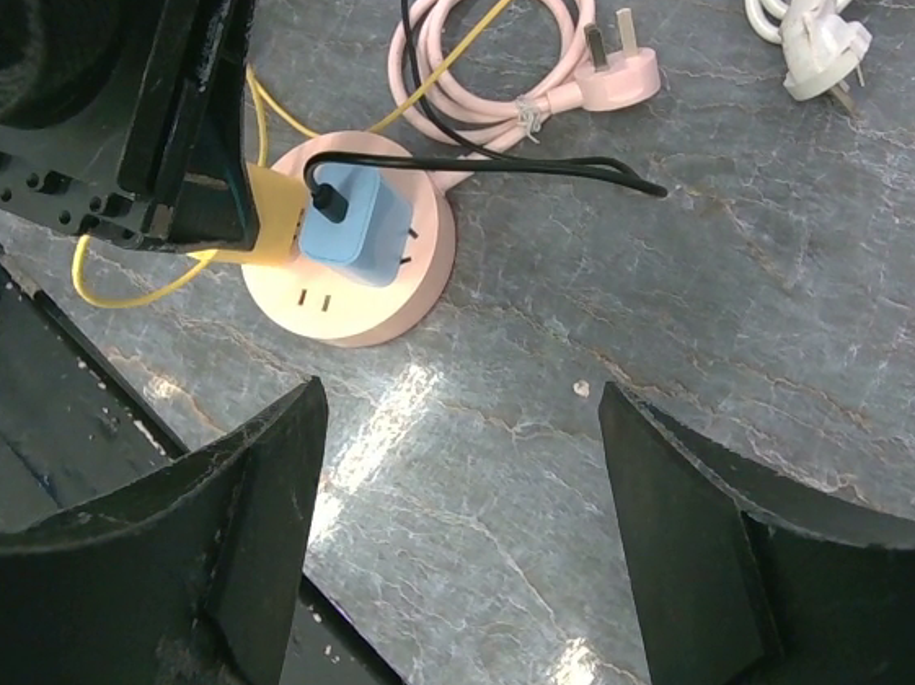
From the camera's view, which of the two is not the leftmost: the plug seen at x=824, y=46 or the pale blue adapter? The plug
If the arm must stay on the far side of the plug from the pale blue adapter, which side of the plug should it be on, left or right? Right
